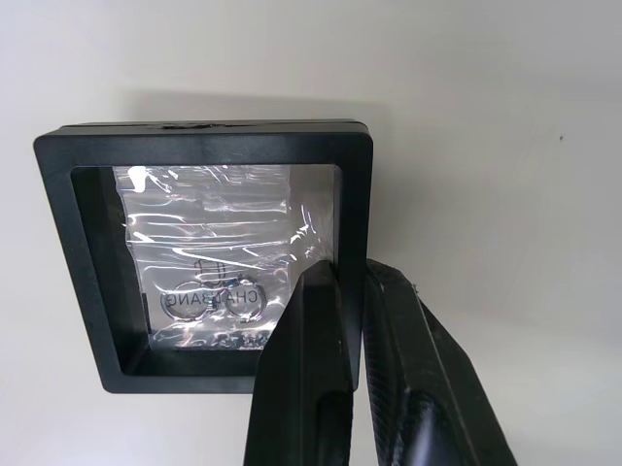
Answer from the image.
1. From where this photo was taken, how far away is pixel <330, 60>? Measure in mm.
approximately 92 mm
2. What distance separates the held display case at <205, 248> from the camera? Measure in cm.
approximately 9.8 cm
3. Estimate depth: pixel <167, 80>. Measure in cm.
approximately 10.0 cm
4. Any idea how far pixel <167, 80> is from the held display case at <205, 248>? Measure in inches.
approximately 1.8 in
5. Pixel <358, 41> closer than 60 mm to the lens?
no
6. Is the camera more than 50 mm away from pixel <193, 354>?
yes
